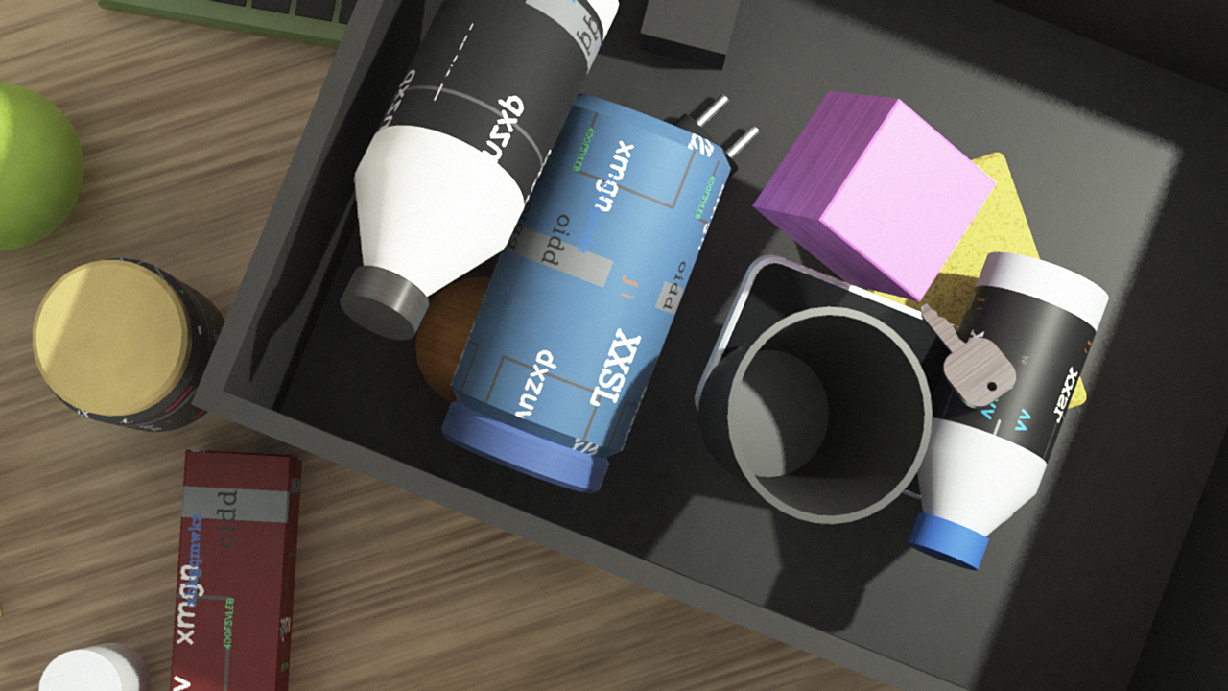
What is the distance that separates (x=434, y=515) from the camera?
1115mm

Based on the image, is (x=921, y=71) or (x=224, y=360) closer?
(x=224, y=360)

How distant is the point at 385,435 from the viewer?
1114 millimetres

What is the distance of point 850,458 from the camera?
101.8 centimetres

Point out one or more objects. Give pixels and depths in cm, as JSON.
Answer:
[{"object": "bottle", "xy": [1018, 425], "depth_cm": 102.2}, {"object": "block", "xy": [875, 194], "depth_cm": 98.3}]

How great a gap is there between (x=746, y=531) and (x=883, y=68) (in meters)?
0.21

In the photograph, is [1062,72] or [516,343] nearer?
[516,343]

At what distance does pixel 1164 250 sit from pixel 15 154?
490 millimetres

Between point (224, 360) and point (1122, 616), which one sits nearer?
point (224, 360)

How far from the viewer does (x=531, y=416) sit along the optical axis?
0.99 metres

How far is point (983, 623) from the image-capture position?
1.11 meters

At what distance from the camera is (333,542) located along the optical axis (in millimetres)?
1114

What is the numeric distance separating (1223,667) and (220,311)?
449 mm

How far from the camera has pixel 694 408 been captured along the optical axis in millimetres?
1116

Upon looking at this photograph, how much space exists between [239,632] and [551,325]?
19.9 cm

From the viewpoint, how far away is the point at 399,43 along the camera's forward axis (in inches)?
40.91

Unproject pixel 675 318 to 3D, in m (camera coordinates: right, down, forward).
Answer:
(0.027, -0.012, 1.119)

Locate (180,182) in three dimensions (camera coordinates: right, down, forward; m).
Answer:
(-0.189, -0.071, 1.125)
